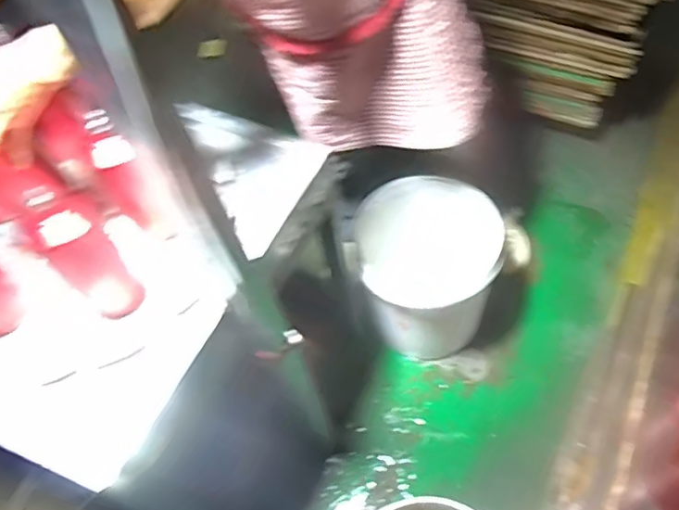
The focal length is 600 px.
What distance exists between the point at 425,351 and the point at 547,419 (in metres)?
0.35

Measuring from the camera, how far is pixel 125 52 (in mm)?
427

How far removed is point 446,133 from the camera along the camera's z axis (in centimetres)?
111.8

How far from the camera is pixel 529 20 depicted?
1.46 m

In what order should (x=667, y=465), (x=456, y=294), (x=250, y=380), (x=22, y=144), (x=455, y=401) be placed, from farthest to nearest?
1. (x=455, y=401)
2. (x=456, y=294)
3. (x=250, y=380)
4. (x=22, y=144)
5. (x=667, y=465)

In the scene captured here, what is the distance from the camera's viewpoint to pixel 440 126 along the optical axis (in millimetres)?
1109

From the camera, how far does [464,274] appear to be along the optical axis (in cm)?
119.5

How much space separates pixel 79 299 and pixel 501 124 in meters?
1.13

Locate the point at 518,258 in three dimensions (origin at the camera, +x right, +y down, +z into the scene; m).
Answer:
(0.479, 0.009, 1.542)

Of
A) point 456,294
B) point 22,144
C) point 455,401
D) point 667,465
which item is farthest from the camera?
point 455,401

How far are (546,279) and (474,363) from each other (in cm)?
29.9

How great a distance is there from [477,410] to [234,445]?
687 mm

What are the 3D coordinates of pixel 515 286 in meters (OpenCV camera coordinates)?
(0.472, 0.086, 1.544)

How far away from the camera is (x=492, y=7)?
4.856 feet

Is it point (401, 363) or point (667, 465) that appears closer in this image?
point (667, 465)

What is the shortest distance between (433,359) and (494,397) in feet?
0.56

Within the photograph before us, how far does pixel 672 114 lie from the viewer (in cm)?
178.7

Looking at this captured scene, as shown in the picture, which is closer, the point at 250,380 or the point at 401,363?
the point at 250,380

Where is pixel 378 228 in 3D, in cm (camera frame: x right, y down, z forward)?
(8.8, -5.6, 128.7)

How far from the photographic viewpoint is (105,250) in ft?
2.84

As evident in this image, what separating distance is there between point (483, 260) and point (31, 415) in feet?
2.61

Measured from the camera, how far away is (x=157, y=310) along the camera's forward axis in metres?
0.82
